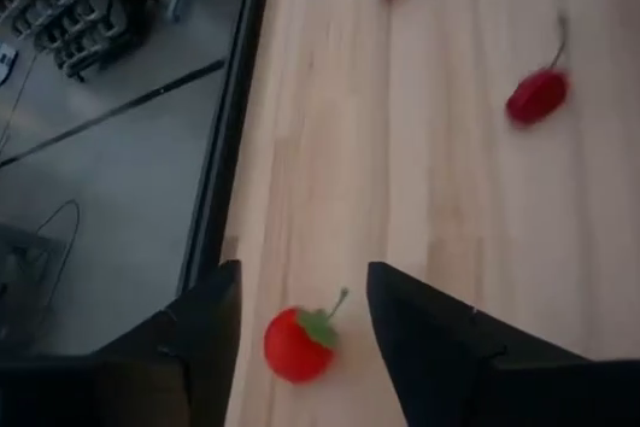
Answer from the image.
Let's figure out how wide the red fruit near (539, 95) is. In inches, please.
0.8 in
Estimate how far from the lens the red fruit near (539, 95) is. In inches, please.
7.4 in
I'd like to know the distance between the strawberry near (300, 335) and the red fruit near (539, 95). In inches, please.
6.6 in
